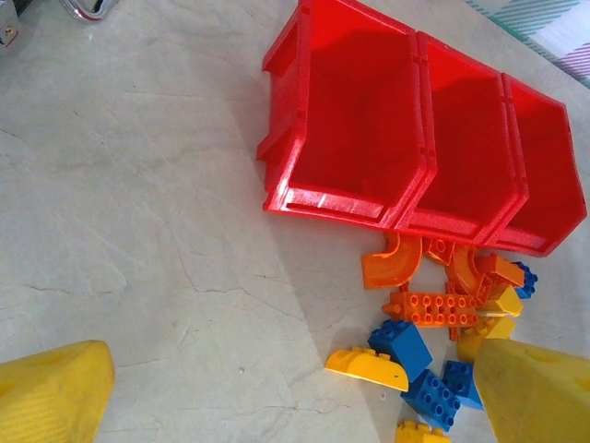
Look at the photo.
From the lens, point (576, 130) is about 603 mm away.
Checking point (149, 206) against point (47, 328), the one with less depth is point (47, 328).
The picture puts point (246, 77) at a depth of 328 mm.
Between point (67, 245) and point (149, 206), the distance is 59 mm.
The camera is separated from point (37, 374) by 71 mm.
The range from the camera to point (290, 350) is 290 mm.
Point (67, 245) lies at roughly 236 mm from the camera.
